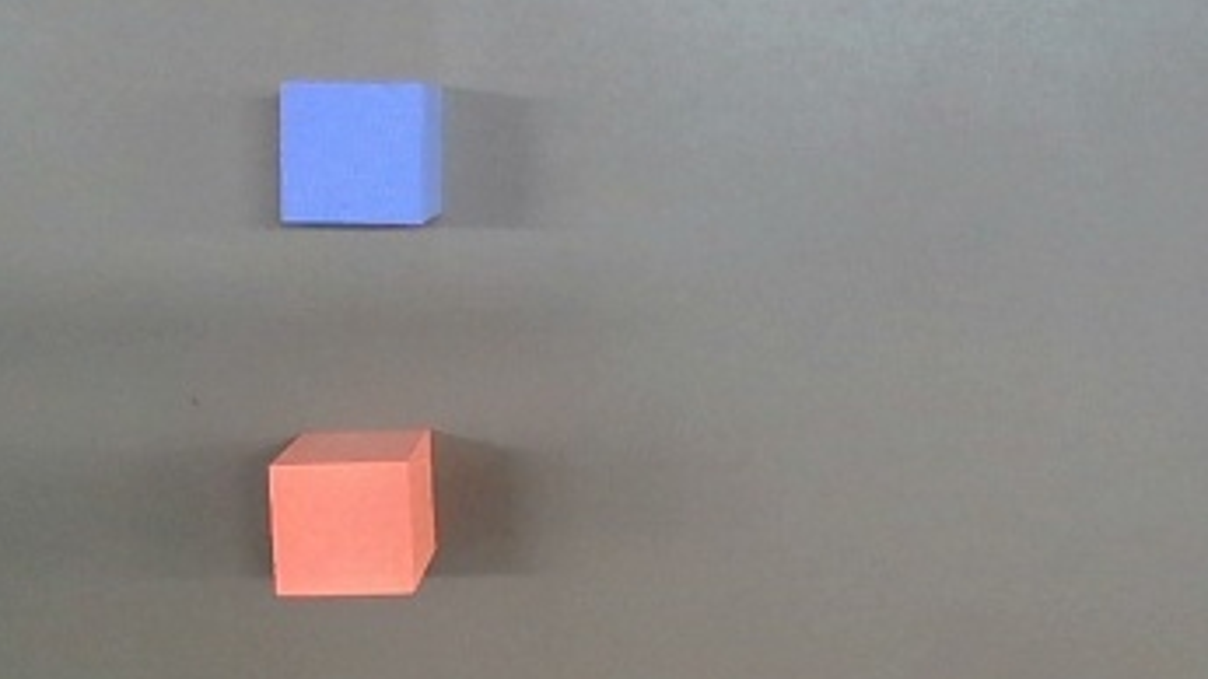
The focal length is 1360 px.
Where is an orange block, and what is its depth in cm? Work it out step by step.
Position in the image: (351, 495)
Endpoints: (271, 512), (432, 512)
Apparent span = 432 - 271 = 161 px
True span ≈ 7.0 cm
Distance = focal length * true span / apparent span = 1360 * 7.0 / 161 = 59.1 cm
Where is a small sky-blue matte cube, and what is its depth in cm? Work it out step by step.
Position in the image: (358, 145)
Endpoints: (282, 150), (439, 155)
Apparent span = sqrt((439 - 282)^2 + (155 - 150)^2) = 157 px
True span ≈ 6.6 cm
Distance = focal length * true span / apparent span = 1360 * 6.6 / 157 = 57.2 cm
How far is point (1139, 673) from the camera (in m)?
0.664
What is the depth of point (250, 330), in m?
0.645
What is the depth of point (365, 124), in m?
0.569
